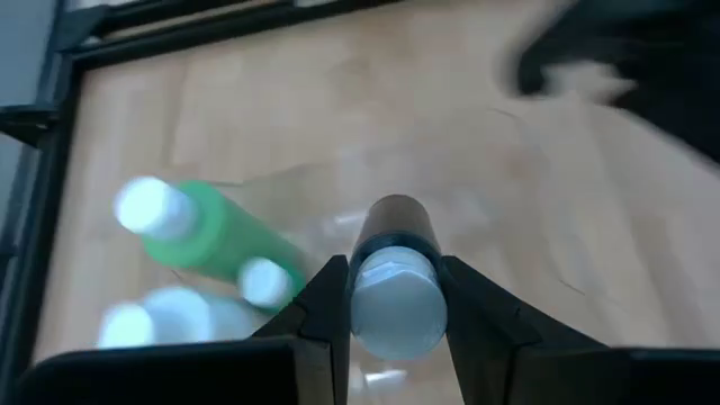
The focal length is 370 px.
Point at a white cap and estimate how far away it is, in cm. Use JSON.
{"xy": [155, 212], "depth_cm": 16.4}
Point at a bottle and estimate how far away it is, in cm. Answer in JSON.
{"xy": [181, 315], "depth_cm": 16.3}
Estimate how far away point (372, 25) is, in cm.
39.5
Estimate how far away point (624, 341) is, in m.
0.263
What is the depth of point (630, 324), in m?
0.266
